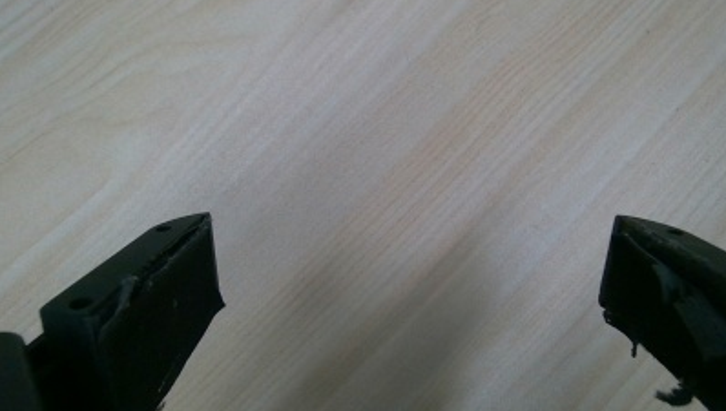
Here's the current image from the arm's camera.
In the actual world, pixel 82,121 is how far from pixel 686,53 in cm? 22.2 centimetres
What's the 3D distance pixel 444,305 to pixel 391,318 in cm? 1.8 centimetres
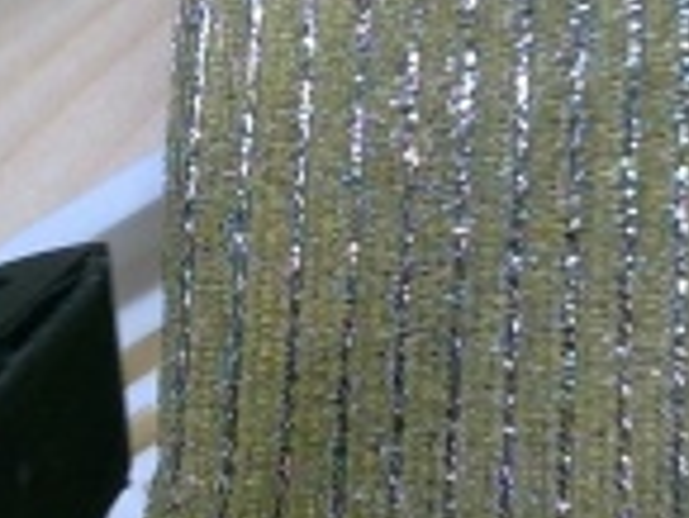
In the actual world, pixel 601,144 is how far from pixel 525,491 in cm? 4.0 centimetres
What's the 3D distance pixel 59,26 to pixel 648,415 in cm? 12.2 centimetres
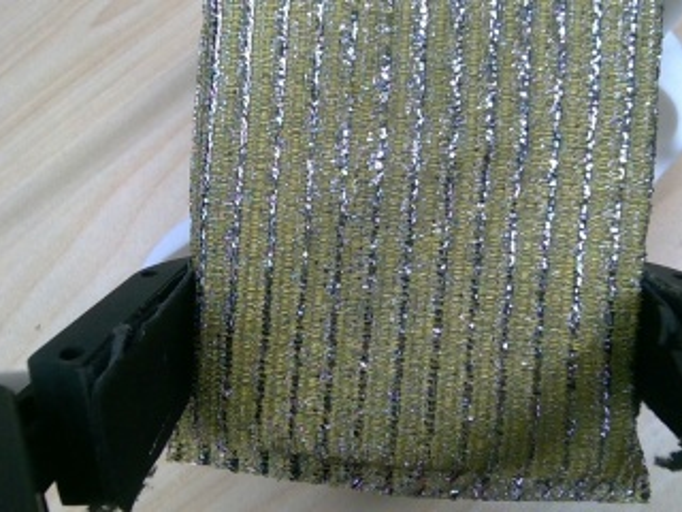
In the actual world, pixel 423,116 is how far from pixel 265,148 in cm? 2.7 centimetres
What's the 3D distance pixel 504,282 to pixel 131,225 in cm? 13.1 centimetres
